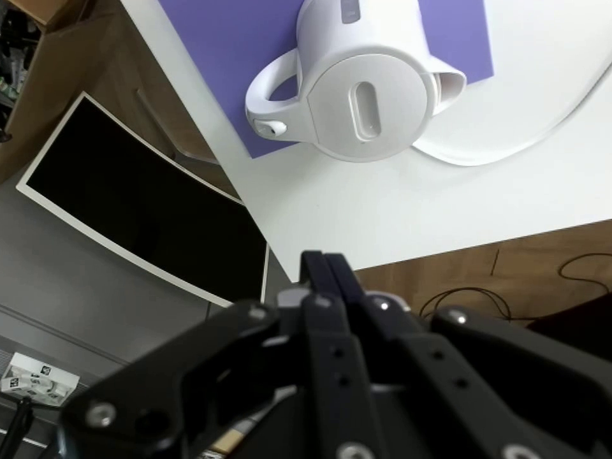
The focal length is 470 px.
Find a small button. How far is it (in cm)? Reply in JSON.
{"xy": [271, 129], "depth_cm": 44.3}
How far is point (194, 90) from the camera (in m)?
0.62
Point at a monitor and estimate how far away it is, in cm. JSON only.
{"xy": [143, 198], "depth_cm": 130.5}
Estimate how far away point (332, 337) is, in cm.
10.3
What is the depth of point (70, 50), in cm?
99.9
